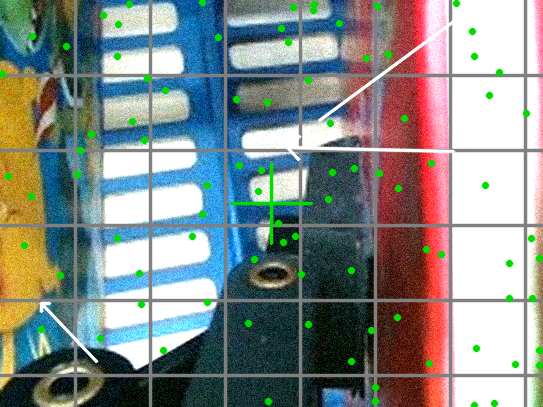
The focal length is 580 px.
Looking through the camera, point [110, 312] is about 290 millimetres away.
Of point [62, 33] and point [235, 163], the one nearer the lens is point [62, 33].
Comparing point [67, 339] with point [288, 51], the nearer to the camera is point [67, 339].
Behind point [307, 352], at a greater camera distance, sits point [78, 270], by 188 millimetres.
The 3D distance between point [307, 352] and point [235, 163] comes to 238 millimetres.
